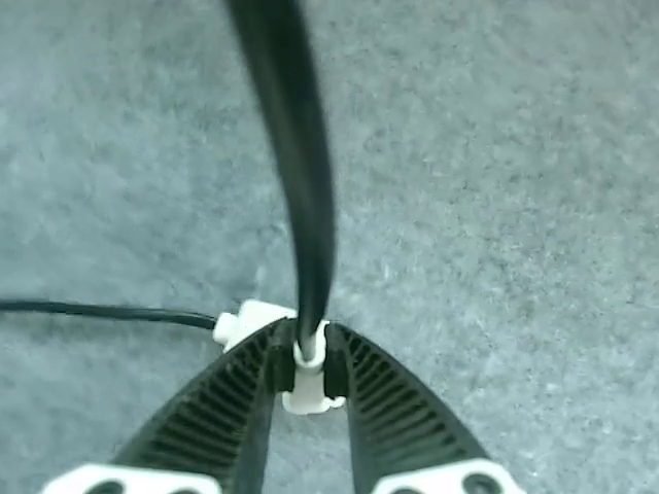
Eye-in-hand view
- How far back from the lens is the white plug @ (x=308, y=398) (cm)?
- Depth: 12.3 cm.
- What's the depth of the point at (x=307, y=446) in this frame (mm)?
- Somewhere near 183 mm.
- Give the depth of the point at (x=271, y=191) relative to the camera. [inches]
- 8.3 in, roughly.
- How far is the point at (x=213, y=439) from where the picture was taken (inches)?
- Somewhere near 3.3 in.
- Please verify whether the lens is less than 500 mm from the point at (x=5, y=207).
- Yes
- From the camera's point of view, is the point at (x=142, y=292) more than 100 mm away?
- Yes
